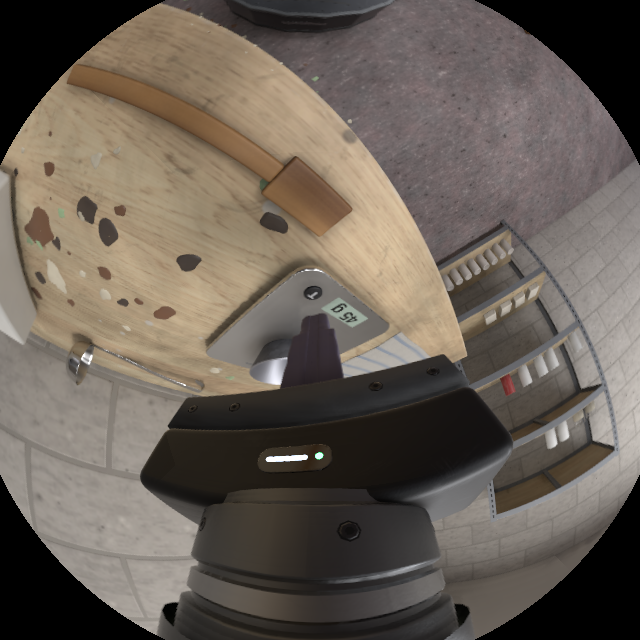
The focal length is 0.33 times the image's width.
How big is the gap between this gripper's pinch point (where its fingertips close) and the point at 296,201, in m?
0.104

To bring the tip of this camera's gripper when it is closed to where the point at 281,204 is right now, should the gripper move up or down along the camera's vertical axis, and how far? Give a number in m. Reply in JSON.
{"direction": "up", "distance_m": 0.088}

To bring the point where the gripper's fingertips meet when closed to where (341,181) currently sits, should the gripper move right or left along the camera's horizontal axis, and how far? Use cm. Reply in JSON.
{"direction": "right", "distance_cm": 1.8}

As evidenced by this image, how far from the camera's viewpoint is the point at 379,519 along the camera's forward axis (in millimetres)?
25

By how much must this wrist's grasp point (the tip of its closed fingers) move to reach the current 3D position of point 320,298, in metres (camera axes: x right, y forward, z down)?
(0.003, 0.024, -0.027)

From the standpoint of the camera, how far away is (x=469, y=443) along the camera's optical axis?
0.035 metres

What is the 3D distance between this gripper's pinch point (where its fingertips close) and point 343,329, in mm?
86

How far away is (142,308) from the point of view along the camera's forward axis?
0.658ft

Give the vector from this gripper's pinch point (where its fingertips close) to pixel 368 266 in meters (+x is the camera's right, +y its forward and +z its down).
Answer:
(0.051, 0.020, -0.060)

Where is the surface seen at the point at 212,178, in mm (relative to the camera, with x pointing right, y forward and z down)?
(-74, 112, -97)

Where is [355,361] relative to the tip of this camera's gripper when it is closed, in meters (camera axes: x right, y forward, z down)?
(0.072, 0.224, 0.075)

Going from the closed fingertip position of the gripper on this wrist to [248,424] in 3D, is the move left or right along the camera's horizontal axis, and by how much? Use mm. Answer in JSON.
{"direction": "left", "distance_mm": 20}

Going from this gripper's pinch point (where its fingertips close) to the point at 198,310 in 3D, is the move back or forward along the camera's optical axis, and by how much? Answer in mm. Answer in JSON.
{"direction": "forward", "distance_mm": 38}

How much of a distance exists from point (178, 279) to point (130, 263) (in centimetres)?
5.7

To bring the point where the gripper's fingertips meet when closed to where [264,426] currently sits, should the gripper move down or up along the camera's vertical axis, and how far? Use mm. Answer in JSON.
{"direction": "down", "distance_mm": 26}

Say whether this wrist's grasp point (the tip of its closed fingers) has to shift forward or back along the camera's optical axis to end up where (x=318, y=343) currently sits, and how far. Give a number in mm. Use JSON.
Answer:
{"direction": "back", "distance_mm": 58}

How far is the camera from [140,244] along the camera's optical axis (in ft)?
0.445

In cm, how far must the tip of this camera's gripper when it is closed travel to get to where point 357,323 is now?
8.7

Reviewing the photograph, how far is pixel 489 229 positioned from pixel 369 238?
1686mm

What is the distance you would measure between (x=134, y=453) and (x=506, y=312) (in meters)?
1.905
